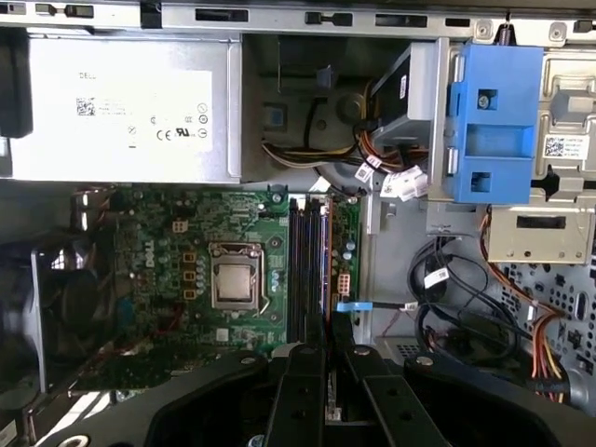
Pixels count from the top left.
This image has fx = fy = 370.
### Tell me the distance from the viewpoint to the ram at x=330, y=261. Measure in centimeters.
35.5 centimeters

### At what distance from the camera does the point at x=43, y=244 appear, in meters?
0.227 meters

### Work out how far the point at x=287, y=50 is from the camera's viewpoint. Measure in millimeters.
197 millimeters

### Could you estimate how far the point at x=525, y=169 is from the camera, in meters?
0.196 meters

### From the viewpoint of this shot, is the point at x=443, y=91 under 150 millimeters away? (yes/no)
no

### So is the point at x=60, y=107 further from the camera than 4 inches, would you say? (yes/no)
yes

